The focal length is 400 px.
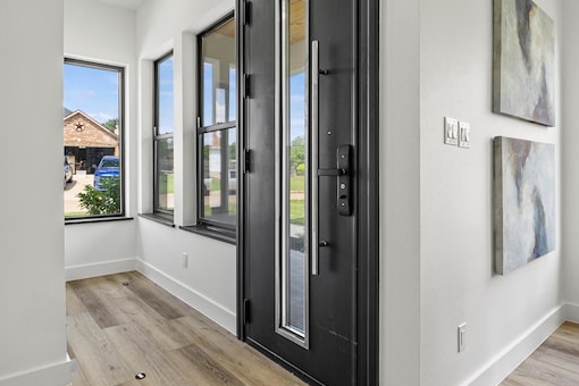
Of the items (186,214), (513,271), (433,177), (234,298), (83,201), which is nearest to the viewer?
(433,177)

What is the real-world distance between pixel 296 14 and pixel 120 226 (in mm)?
3068

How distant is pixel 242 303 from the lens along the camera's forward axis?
254cm

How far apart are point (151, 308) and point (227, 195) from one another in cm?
108

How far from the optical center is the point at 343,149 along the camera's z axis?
181 centimetres

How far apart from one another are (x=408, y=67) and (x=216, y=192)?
2.10 metres

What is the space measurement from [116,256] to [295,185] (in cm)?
285

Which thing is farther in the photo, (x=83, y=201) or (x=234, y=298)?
(x=83, y=201)

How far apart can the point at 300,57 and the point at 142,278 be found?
114 inches

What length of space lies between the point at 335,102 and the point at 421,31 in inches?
18.9

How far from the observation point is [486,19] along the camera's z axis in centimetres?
196

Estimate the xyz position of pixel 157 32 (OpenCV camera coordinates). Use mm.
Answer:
(-1301, -1579, 3741)

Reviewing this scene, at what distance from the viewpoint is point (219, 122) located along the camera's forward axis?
3.24 m

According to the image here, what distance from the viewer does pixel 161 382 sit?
6.76 ft

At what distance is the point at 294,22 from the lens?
216cm

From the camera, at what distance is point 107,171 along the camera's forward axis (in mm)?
4245

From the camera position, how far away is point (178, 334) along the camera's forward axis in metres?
2.64

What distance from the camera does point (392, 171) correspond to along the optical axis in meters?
1.67

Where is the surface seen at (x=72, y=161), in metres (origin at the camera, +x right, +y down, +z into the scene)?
(-2.29, -0.33, 4.00)

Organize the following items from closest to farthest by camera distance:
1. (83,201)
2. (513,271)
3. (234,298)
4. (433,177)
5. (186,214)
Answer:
(433,177)
(513,271)
(234,298)
(186,214)
(83,201)

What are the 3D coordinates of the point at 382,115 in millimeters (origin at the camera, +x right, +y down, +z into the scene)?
(389, -331, 1695)

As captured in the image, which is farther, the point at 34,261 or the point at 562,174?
the point at 562,174

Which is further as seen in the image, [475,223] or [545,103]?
[545,103]
